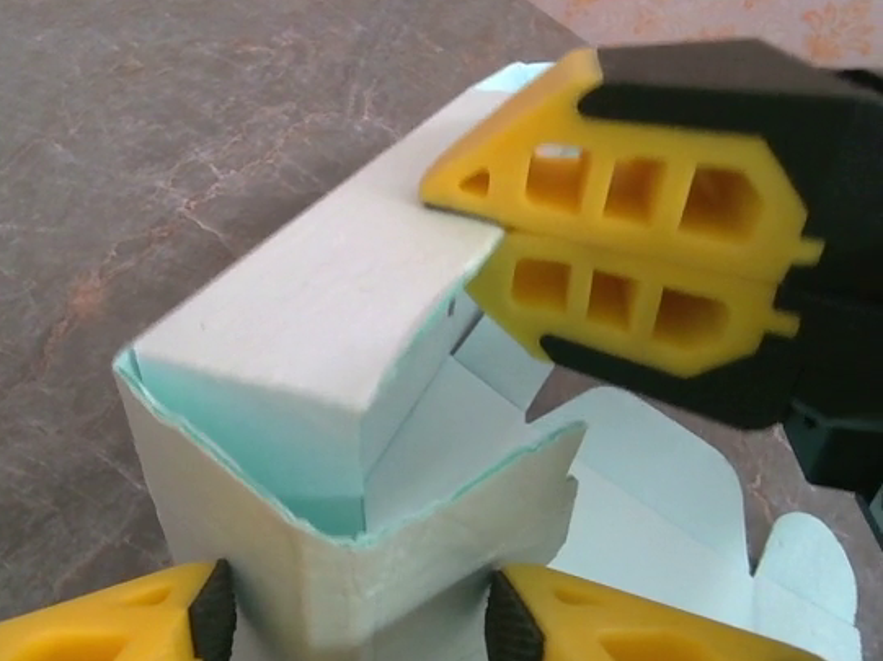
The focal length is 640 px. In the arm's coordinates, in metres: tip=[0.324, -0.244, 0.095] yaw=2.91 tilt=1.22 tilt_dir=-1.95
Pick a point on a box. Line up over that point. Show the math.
Box: pixel (296, 328)
Spot straight below the gripper: (360, 593)
Gap right in the image ~ -0.018 m
Gap up in the image ~ 0.025 m
Image right, in the arm's axes = (cos(yaw), sin(yaw)) = (cos(2.91), sin(2.91)) = (-0.973, 0.230)
Image up, in the arm's axes = (-sin(yaw), cos(yaw)) = (-0.230, -0.973)
Move = gap right * image right + gap up * image up = -0.018 * (-0.973, 0.230) + 0.025 * (-0.230, -0.973) = (0.012, -0.028) m
New position = tip + move = (0.324, -0.244) + (0.012, -0.028) = (0.336, -0.272) m
Distance to move = sqrt(0.012**2 + (-0.028)**2) = 0.030 m
Lined up before the move (within 0.02 m)? 0.030 >= 0.02, so no
